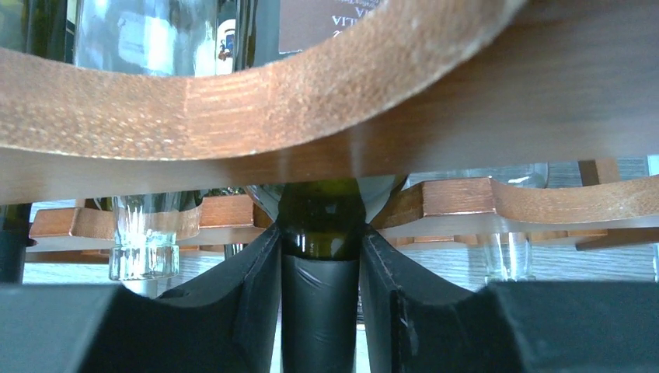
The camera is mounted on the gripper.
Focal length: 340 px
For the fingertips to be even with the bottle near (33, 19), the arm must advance 107 millimeters.
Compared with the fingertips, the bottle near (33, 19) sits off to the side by 156 millimeters to the left.
